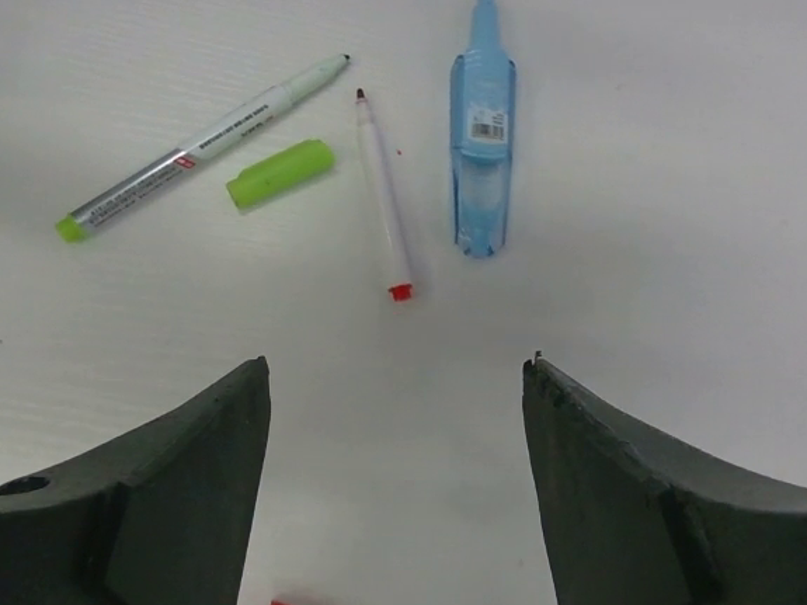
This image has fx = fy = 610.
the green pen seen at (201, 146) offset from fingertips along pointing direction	109 millimetres
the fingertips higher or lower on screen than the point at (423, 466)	Higher
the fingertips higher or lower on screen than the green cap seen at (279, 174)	Lower
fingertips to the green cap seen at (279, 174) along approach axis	102 millimetres
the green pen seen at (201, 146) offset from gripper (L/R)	Left: 74 millimetres
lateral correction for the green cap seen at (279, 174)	Left: 44 millimetres
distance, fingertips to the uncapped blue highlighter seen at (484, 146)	123 millimetres
